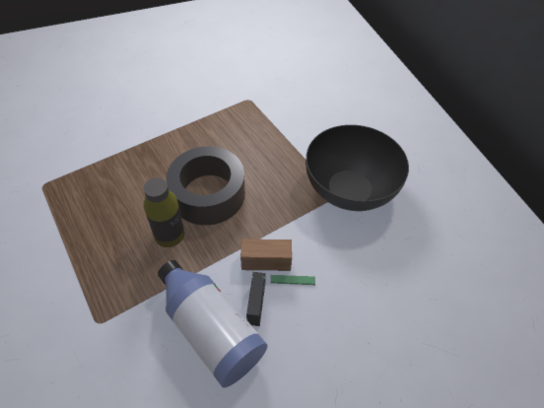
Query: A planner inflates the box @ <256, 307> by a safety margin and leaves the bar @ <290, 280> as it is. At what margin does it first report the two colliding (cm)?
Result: 0.7
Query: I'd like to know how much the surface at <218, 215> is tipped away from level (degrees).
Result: 90
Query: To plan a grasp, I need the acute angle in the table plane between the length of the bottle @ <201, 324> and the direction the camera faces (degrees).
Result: 43
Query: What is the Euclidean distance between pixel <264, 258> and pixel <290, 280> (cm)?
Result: 4.8
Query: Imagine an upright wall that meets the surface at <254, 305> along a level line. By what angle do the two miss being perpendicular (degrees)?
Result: 1
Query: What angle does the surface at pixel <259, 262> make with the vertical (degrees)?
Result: 1
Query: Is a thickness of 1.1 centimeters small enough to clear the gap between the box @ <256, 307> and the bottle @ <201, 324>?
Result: No.
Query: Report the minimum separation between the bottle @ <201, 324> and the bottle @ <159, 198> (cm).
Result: 4.5
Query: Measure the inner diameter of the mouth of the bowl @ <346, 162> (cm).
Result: 14.6
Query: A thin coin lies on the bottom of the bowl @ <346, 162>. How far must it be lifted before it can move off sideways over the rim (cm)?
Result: 6.3
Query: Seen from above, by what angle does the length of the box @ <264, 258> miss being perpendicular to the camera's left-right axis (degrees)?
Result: 88
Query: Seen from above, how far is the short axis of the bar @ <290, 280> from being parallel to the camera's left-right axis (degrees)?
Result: 90
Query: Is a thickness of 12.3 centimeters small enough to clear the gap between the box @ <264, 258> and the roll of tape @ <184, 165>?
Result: No.
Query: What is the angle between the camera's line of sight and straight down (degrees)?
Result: 36
